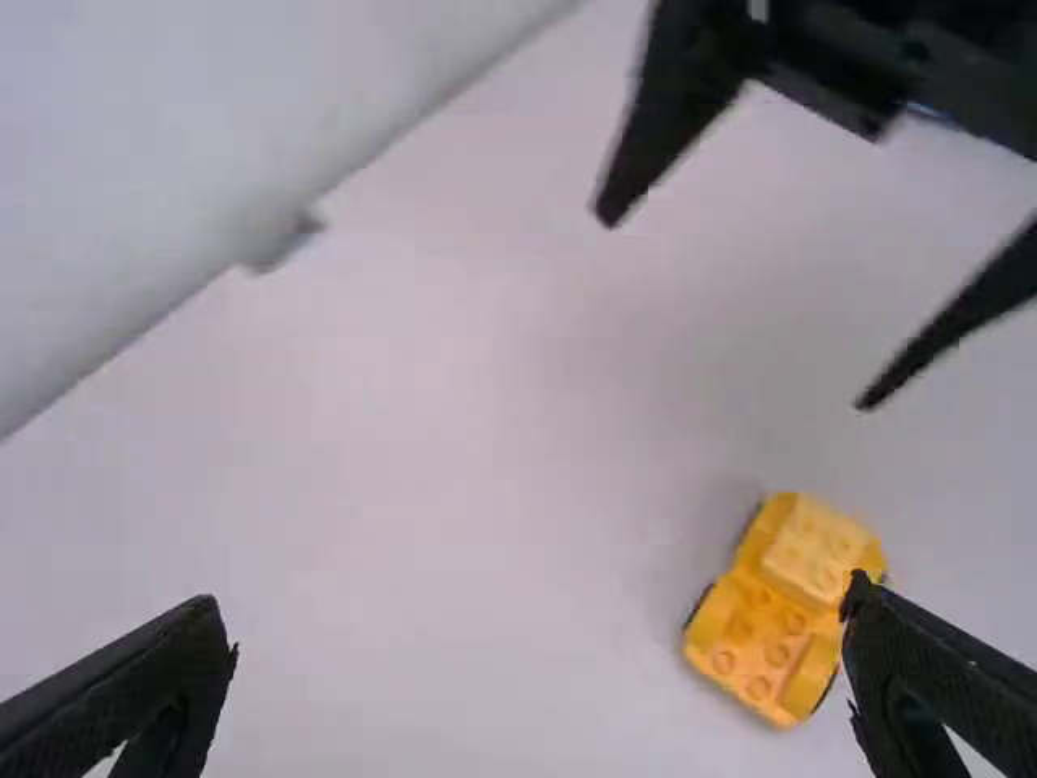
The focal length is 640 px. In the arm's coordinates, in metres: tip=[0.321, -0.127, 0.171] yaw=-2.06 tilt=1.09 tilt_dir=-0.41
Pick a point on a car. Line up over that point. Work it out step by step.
Car: at (765, 628)
Going straight down, the gripper lands at: (609, 772)
Error right in the picture: about 0.071 m
Error up in the picture: about 0.050 m
Picture right, in the arm's axes = (cos(yaw), sin(yaw)) = (cos(-2.06), sin(-2.06)) = (-0.470, -0.883)
Picture up, in the arm's axes = (-sin(yaw), cos(yaw)) = (0.883, -0.470)
Move = error right * picture right + error up * picture up = 0.071 * (-0.470, -0.883) + 0.050 * (0.883, -0.470) = (0.011, -0.086) m
Goal = tip + move = (0.321, -0.127) + (0.011, -0.086) = (0.332, -0.213) m
Length of the move = sqrt(0.011^2 + (-0.086)^2) = 0.087 m
Lined up to begin with (within 0.02 m)? 0.087 >= 0.02, so no
